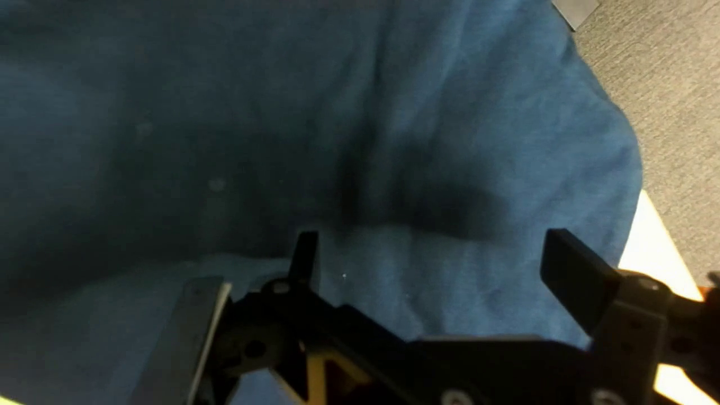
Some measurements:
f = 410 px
Distance (the counter seen at column 650, row 251, the spot at pixel column 673, row 301):
10 cm
Distance (the blue cloth seen at column 315, row 169, the spot at pixel column 19, row 32):
11 cm
Distance (the spot at pixel column 71, row 219, the spot at pixel column 520, row 361):
16 cm
Distance (the spot at pixel column 620, row 165, the spot at pixel column 215, row 237):
17 cm
the blue cloth seen at column 315, row 169 z-depth:
16 cm
the counter seen at column 650, row 251 distance from viewpoint:
20 cm
the spot at pixel column 520, row 361 vs the spot at pixel column 19, row 32 nearer camera:
the spot at pixel column 520, row 361
